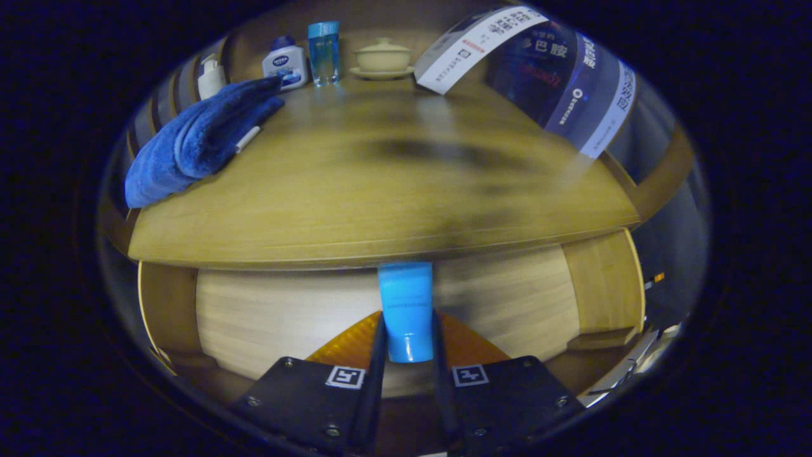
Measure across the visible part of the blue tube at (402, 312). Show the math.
Real size ≈ 3.4 cm
Edge pixels: (382, 312), (432, 312)
Apparent size = 432 - 382 = 50 px
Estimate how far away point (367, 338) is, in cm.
10.1
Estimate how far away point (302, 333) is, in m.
0.156
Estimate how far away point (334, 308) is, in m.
0.170
